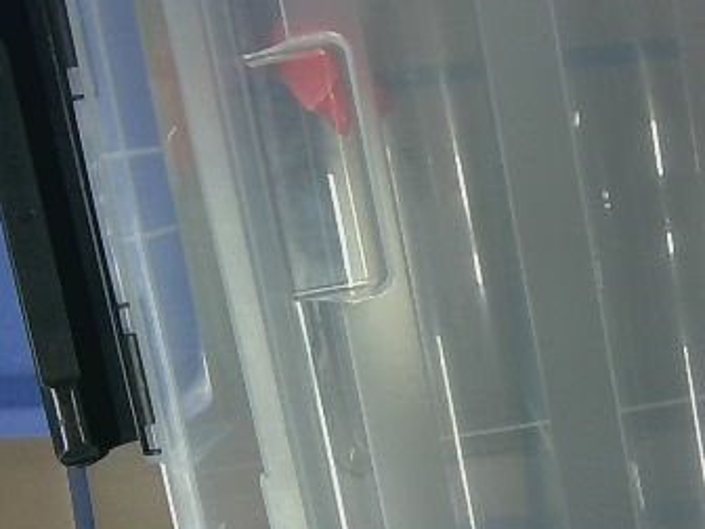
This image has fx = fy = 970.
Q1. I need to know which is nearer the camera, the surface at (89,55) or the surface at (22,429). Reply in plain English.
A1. The closer one is the surface at (89,55).

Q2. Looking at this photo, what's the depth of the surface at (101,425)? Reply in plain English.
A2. I'd say 34.5 centimeters.

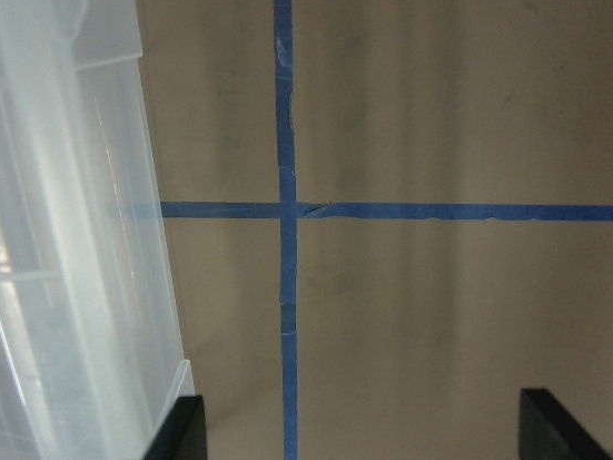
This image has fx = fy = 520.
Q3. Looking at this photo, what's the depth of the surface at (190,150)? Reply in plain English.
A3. I'd say 30.0 centimeters.

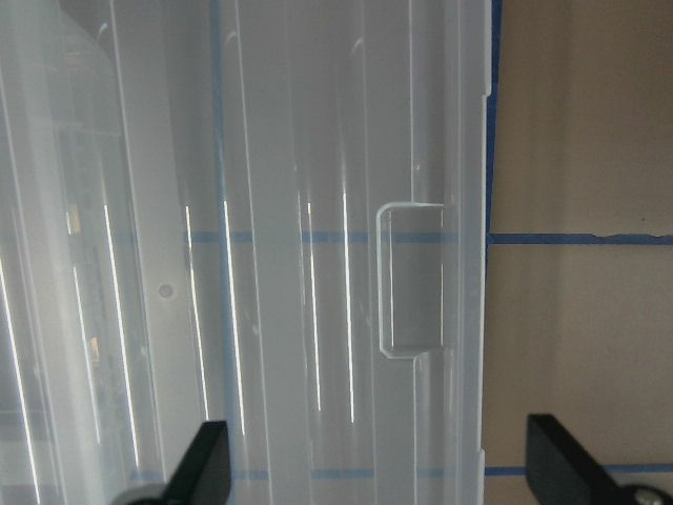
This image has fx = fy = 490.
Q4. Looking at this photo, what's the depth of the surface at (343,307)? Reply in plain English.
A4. I'd say 45.9 centimeters.

